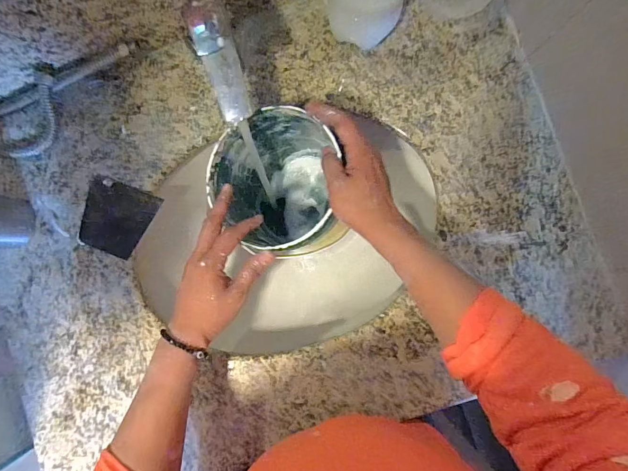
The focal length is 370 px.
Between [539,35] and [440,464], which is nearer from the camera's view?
[440,464]

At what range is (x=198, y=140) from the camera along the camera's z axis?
0.510 metres

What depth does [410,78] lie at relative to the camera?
51.8cm

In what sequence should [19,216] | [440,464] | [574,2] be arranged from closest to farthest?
[440,464] → [574,2] → [19,216]

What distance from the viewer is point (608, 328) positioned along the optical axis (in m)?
0.500

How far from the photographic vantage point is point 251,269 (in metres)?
0.420

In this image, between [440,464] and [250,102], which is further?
[250,102]

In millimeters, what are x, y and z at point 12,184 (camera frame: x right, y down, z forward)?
(-435, -73, 503)

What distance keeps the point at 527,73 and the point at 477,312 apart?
0.351 metres

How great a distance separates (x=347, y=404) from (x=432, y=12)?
1.755 feet

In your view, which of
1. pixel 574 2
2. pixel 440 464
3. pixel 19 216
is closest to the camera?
pixel 440 464

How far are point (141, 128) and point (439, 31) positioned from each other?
0.432 metres

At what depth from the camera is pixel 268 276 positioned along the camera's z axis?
24.11 inches

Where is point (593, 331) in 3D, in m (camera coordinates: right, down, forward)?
(0.350, 0.122, 0.500)

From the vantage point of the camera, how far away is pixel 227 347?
21.21 inches

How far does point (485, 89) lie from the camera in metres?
0.517

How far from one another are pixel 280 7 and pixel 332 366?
1.625 feet

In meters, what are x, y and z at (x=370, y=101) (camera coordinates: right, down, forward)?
(0.076, -0.183, 0.516)

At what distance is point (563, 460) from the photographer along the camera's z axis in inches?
11.86

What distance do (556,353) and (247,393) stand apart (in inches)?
13.79

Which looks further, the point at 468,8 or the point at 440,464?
the point at 468,8

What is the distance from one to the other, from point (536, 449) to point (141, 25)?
2.018 ft

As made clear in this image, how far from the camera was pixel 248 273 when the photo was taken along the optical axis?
1.371 feet
